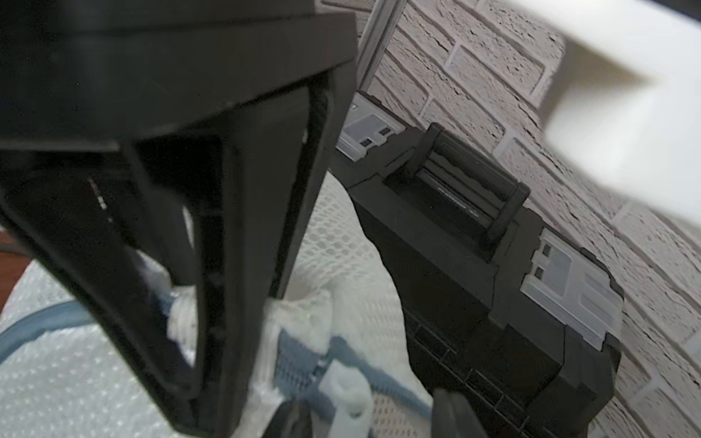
<question>Guess how far the point at (474, 357) is from the lens. (in cm) Use a full sentence.</question>
<answer>From where the picture was taken, the point at (474, 357) is about 44.9 cm away.</answer>
<question>Guess how far the point at (219, 351) is from the lens. (in cm) Use a full sentence.</question>
<answer>From where the picture was taken, the point at (219, 351) is about 10.2 cm away.</answer>
<question>Guess how far the point at (594, 435) is from the lens. (in cm) Use a full sentence.</question>
<answer>From where the picture was taken, the point at (594, 435) is about 61.2 cm away.</answer>
<question>Guess how far the point at (55, 346) is from the lens. (in cm) Use a full sentence.</question>
<answer>From where the picture was taken, the point at (55, 346) is about 12.6 cm away.</answer>
<question>Guess how far the point at (697, 382) is from the lens. (in cm) Use a full sentence.</question>
<answer>From where the picture was taken, the point at (697, 382) is about 51.8 cm away.</answer>
<question>Guess how far the point at (690, 193) is from the lens. (in cm) Use a full sentence.</question>
<answer>From where the picture was taken, the point at (690, 193) is about 5.5 cm away.</answer>
<question>Estimate the camera's range to the point at (653, 295). (in cm) Use a full sentence.</question>
<answer>The point at (653, 295) is at a depth of 54.1 cm.</answer>
